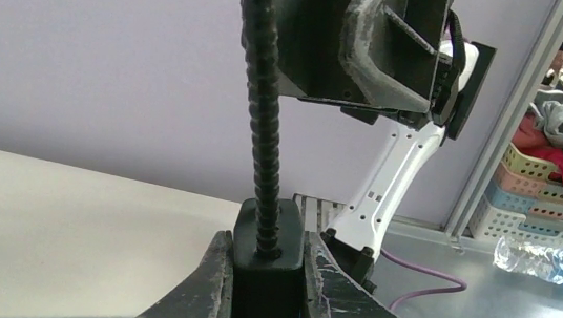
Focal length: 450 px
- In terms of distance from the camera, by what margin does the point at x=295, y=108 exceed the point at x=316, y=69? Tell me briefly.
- By about 58.2 centimeters.
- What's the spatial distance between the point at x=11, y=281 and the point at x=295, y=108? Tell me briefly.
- roughly 49.0 centimeters
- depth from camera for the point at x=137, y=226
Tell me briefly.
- Close to 69.4 centimeters.
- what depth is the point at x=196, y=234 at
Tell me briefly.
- Depth: 70.5 centimeters.
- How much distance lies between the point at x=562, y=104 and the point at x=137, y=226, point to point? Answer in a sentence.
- It comes to 72.2 centimeters.
